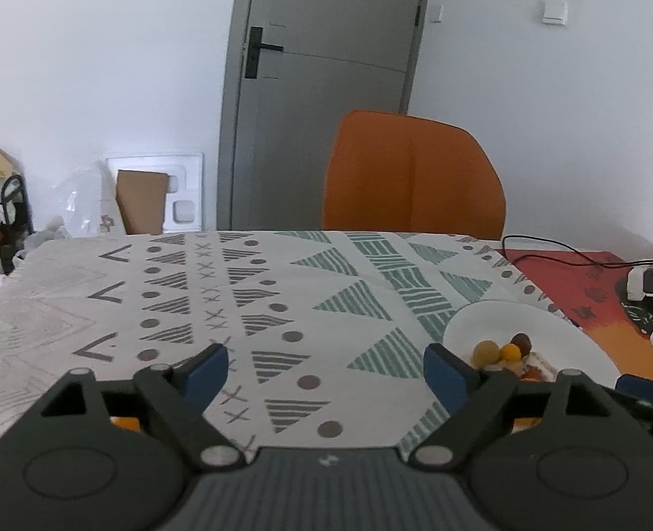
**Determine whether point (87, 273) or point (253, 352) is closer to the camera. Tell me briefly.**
Looks like point (253, 352).

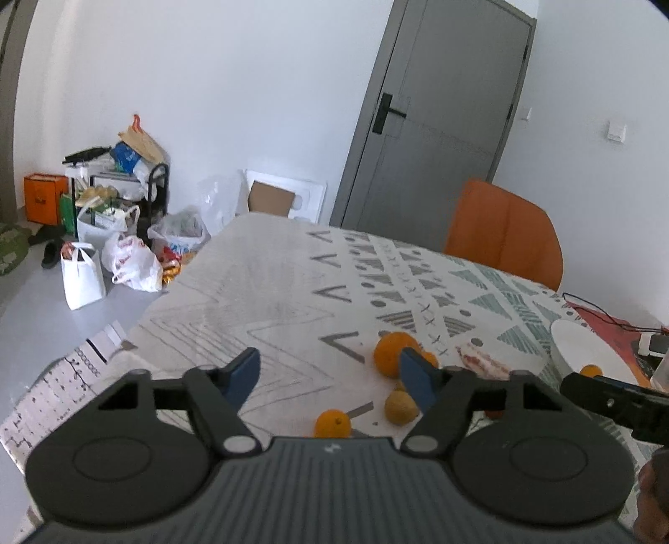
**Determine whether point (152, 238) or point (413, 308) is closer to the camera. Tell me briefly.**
Looks like point (413, 308).

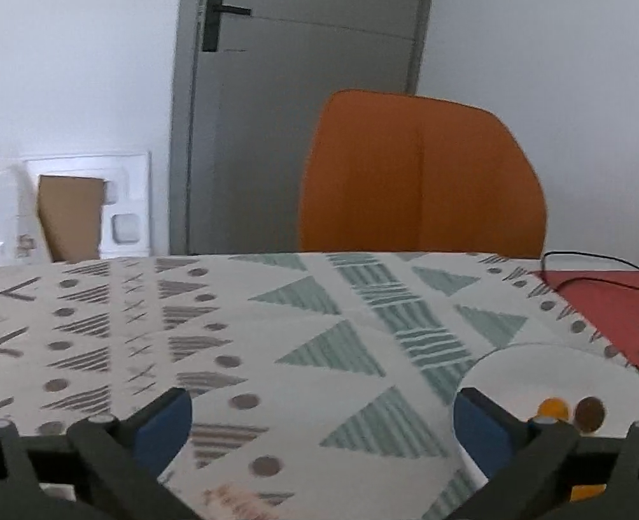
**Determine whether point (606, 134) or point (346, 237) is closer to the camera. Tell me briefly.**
Looks like point (346, 237).

